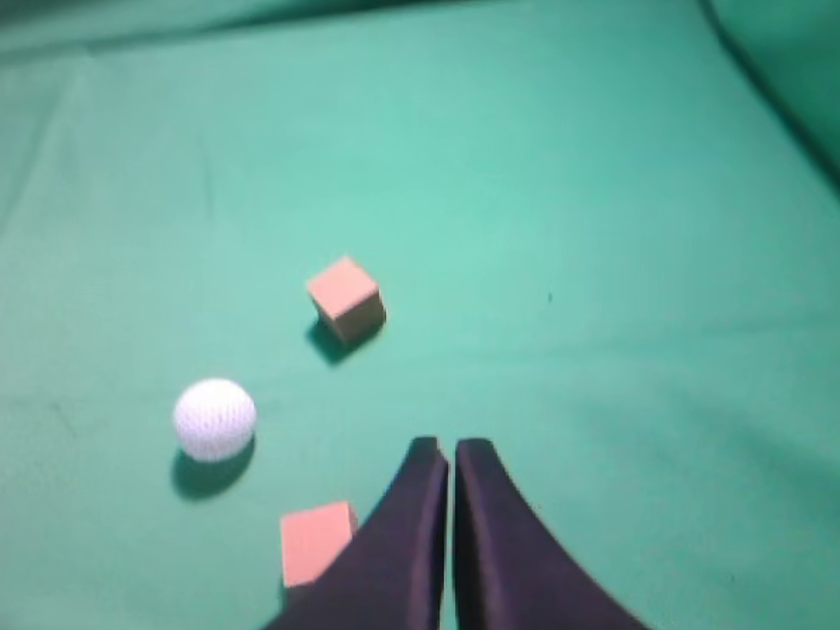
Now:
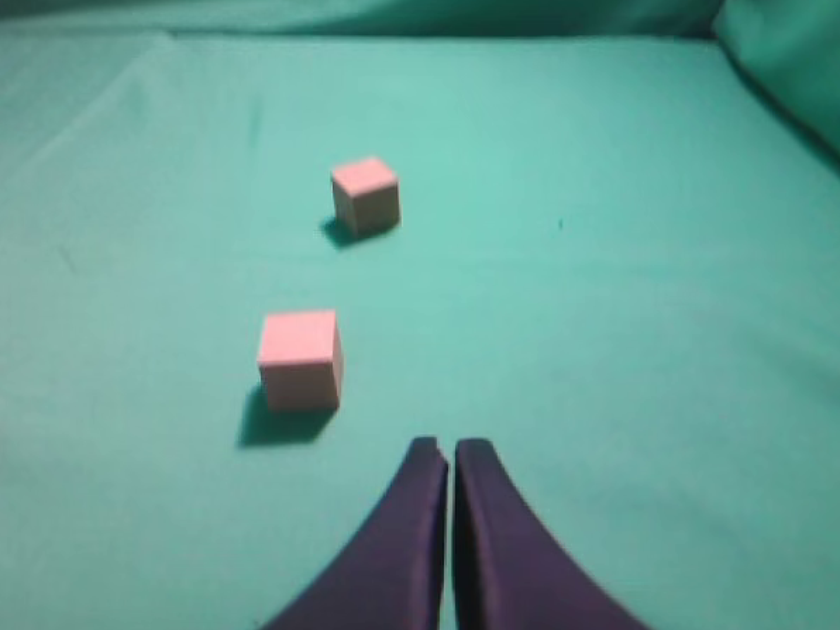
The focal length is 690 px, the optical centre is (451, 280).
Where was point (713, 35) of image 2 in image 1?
out of view
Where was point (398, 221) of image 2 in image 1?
[384, 319]
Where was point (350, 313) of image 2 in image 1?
[356, 453]
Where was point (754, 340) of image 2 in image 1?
[747, 433]
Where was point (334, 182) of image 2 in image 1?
[314, 300]
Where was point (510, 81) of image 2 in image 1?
[468, 74]
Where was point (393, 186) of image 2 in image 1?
[375, 293]
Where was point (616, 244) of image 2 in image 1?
[604, 316]
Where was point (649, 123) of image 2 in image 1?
[621, 123]
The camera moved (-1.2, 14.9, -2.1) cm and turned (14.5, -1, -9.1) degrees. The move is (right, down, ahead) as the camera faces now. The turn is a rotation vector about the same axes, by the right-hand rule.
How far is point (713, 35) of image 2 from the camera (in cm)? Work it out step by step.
In image 1: out of view, so can't triangulate
Depth ~ 65.2 cm
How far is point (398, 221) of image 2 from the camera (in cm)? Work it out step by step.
In image 1: (384, 319)
Lens distortion: small
With the camera's turn undone = (384, 319) rotated by (-14.5, 1, 9.1) degrees = (373, 489)
Parallax in y = 489 - 221 = 268 px
Pixels from centre = 489 - 280 = 209 px
Depth = (focal length * move down - pixels from centre * move ahead) / parallax = (690 * 14.9 - 209 * (-2.1)) / 268 = (10281 - (-438.9)) / 268 = 10719.9 / 268 = 40.0 cm
